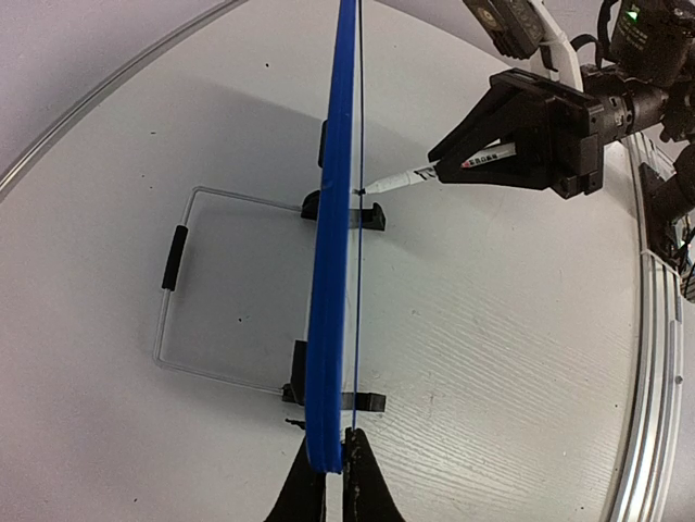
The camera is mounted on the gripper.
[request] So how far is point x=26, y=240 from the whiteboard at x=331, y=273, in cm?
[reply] Just about 37.2 cm.
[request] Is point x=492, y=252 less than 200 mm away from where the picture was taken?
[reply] no
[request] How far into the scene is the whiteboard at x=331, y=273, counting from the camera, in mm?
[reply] The whiteboard at x=331, y=273 sits about 64 mm away.
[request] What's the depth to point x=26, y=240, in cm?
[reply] Depth: 27.4 cm.
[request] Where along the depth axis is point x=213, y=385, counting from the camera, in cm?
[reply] It's about 25.7 cm away.
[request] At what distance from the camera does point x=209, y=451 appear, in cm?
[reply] Maybe 23.3 cm.
